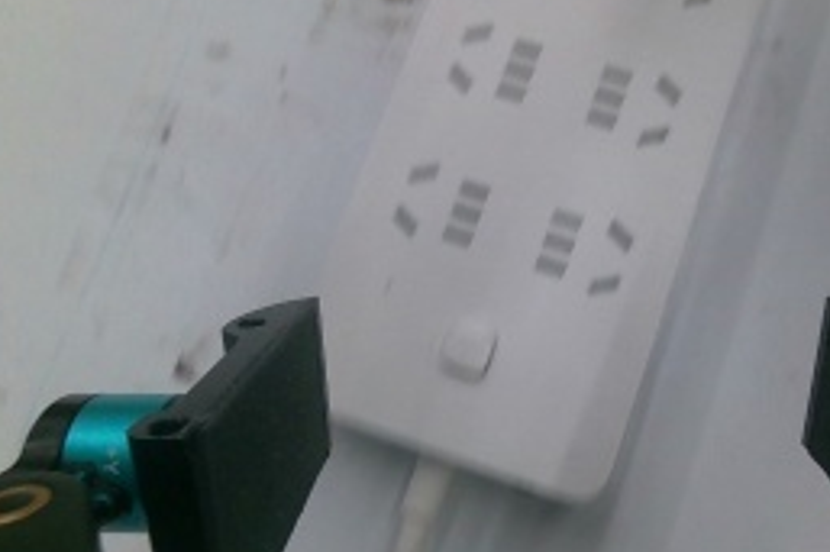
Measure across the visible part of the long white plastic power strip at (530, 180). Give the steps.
Physical size ≈ 8.3 cm
Endpoints: (382, 132), (686, 231)
Size in the image = sqrt((686 - 382)^2 + (231 - 132)^2) = 320 px
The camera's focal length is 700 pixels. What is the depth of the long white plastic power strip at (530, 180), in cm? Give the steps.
Distance from the camera = focal length * physical size / size in the image = 700 * 8.3 / 320 = 18.2 cm
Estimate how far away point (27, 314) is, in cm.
21.1
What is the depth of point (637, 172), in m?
0.180
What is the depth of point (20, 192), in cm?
21.8
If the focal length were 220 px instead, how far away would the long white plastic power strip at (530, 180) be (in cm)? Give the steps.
Distance from the camera = focal length * physical size / size in the image = 220 * 8.3 / 320 = 5.7 cm
